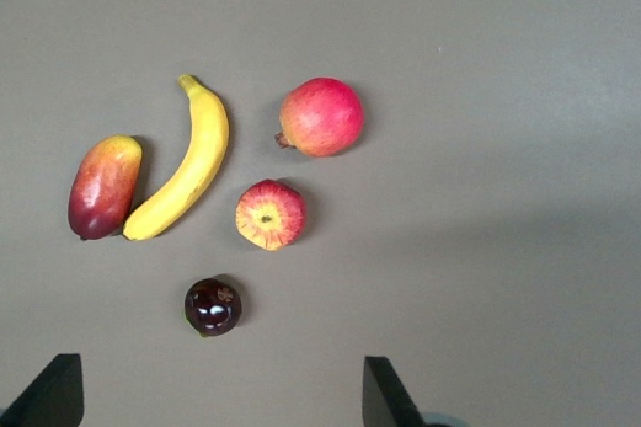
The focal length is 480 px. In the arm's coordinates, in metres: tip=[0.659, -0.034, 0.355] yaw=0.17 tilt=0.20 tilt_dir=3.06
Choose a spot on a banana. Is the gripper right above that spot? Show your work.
Banana: at (167, 204)
Where the gripper would land: (307, 244)
Offset right in the image ≈ -0.141 m
Offset up in the image ≈ 0.047 m
Image right, in the arm's axes = (cos(yaw), sin(yaw)) = (cos(0.17), sin(0.17)) = (0.986, 0.169)
Image up, in the arm's axes = (-sin(yaw), cos(yaw)) = (-0.169, 0.986)
Move = offset right × image right + offset up × image up = -0.141 × (0.986, 0.169) + 0.047 × (-0.169, 0.986) = (-0.147, 0.023) m
Target = tip + move = (0.659, -0.034) + (-0.147, 0.023) = (0.512, -0.011) m
Length of the move = √((-0.147)² + 0.023²) = 0.149 m
Lined up (within 0.02 m)? 0.149 ≥ 0.02, so no
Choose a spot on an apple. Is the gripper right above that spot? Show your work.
Apple: at (271, 211)
Where the gripper would land: (307, 244)
Offset right in the image ≈ -0.028 m
Offset up in the image ≈ 0.040 m
Image right, in the arm's axes = (cos(yaw), sin(yaw)) = (cos(0.17), sin(0.17)) = (0.986, 0.169)
Image up, in the arm's axes = (-sin(yaw), cos(yaw)) = (-0.169, 0.986)
Move = offset right × image right + offset up × image up = -0.028 × (0.986, 0.169) + 0.040 × (-0.169, 0.986) = (-0.034, 0.035) m
Target = tip + move = (0.659, -0.034) + (-0.034, 0.035) = (0.625, 0.001) m
Length of the move = √((-0.034)² + 0.035²) = 0.049 m
Lined up (within 0.02 m)? 0.049 ≥ 0.02, so no
